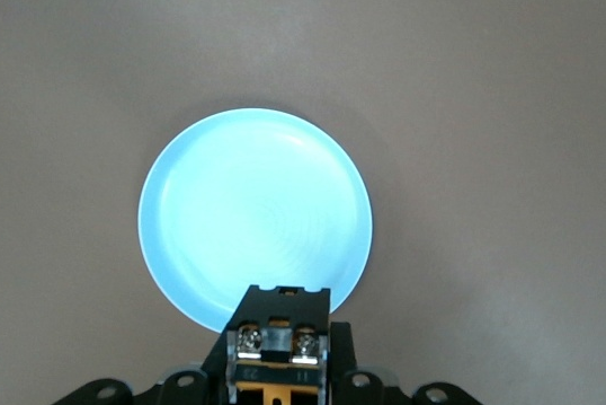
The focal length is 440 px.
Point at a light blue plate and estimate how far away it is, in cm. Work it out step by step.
Location: (254, 197)
Endpoints: (140, 236), (366, 194)
Apparent span = √((366 − 140)² + (236 − 194)²) = 230 px
Actual span ≈ 18.5 cm
Distance = focal length × actual span ÷ apparent span = 440 × 18.5 ÷ 230 = 35.4 cm
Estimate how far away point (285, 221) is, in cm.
36.0
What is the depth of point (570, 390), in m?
0.38
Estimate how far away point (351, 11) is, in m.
0.34
